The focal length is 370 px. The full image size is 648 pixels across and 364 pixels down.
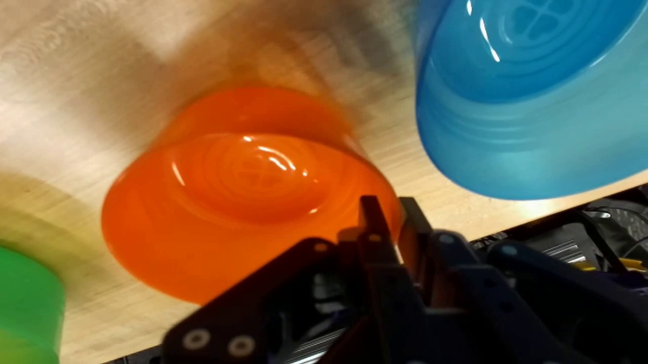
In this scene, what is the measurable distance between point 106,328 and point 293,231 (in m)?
0.195

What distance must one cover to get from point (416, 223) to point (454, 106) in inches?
2.28

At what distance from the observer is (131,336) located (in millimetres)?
306

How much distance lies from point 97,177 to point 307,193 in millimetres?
106

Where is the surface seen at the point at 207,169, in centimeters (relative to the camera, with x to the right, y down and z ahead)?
(-5.9, -0.6, 18.8)

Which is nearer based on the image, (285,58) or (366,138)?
(285,58)

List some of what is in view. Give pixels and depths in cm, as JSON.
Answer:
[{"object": "green bowl", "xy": [25, 304], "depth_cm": 20.1}, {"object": "orange bowl", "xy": [238, 243], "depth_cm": 20.5}]

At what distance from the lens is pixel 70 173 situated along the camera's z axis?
0.596 ft

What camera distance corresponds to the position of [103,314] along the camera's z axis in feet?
0.912

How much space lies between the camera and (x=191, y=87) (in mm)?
156

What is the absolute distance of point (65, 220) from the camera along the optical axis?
20.4cm

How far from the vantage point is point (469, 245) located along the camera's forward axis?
0.408 feet

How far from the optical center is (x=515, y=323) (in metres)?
0.081

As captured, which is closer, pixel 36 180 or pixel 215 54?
pixel 215 54

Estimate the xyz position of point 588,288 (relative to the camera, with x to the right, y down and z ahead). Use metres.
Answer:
(0.072, 0.029, 0.102)

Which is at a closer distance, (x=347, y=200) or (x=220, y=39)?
(x=220, y=39)

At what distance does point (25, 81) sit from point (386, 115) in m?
0.151

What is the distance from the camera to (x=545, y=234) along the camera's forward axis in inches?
18.31
